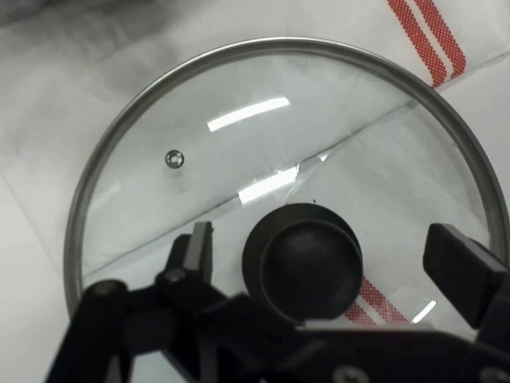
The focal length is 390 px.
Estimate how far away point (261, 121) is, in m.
0.237
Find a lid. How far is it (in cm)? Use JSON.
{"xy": [287, 120], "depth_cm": 23.8}
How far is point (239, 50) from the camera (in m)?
0.237
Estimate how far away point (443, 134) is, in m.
0.244
